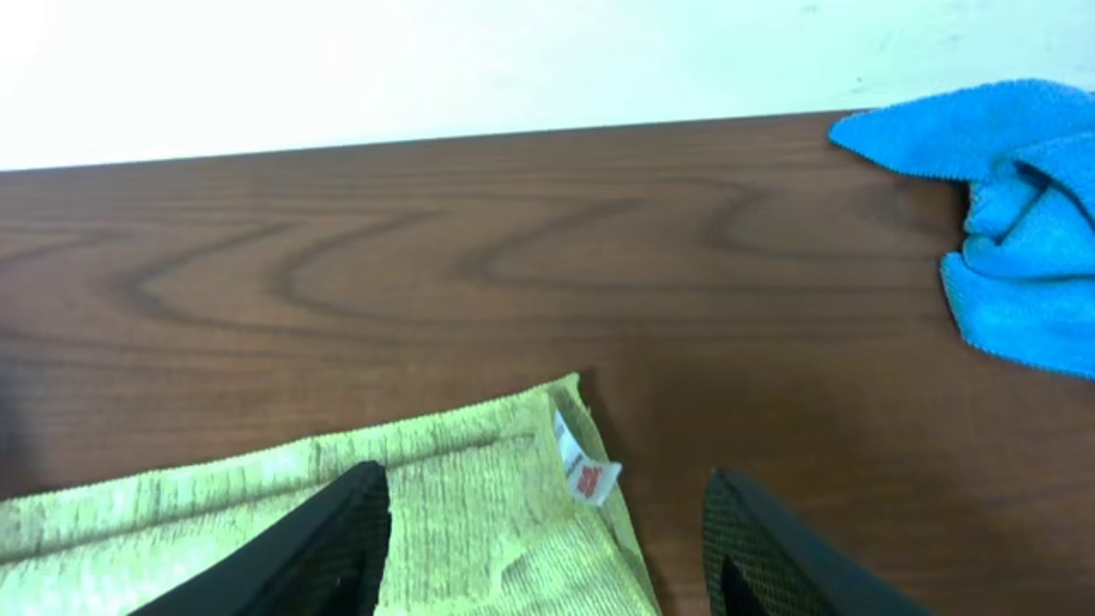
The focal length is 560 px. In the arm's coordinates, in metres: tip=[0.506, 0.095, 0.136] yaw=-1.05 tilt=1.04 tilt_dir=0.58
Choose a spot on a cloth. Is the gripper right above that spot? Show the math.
Cloth: pixel (998, 136)
Spot straight below the gripper: (579, 601)
Offset right in the picture ~ 0.220 m
Offset up in the picture ~ 0.206 m
Picture right, in the arm's axes = (cos(yaw), sin(yaw)) = (cos(-1.05), sin(-1.05)) = (0.498, -0.867)
Picture up, in the arm's axes = (-sin(yaw), cos(yaw)) = (0.867, 0.498)
Move = offset right * picture right + offset up * picture up = 0.220 * (0.498, -0.867) + 0.206 * (0.867, 0.498) = (0.288, -0.088) m
Target = tip + move = (0.506, 0.095) + (0.288, -0.088) = (0.794, 0.007) m
Length of the move = sqrt(0.288**2 + (-0.088)**2) = 0.301 m
Lined up (within 0.02 m)? 0.301 >= 0.02, so no
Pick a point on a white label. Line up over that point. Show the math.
White label: pixel (591, 476)
Spot straight below the gripper: (579, 601)
Offset right in the picture ~ 0.006 m
Offset up in the picture ~ 0.043 m
Picture right, in the arm's axes = (cos(yaw), sin(yaw)) = (cos(-1.05), sin(-1.05)) = (0.498, -0.867)
Picture up, in the arm's axes = (-sin(yaw), cos(yaw)) = (0.867, 0.498)
Move = offset right * picture right + offset up * picture up = 0.006 * (0.498, -0.867) + 0.043 * (0.867, 0.498) = (0.040, 0.016) m
Target = tip + move = (0.506, 0.095) + (0.040, 0.016) = (0.546, 0.111) m
Length of the move = sqrt(0.040**2 + 0.016**2) = 0.043 m
Lined up to begin with (within 0.02 m)? 0.043 >= 0.02, so no
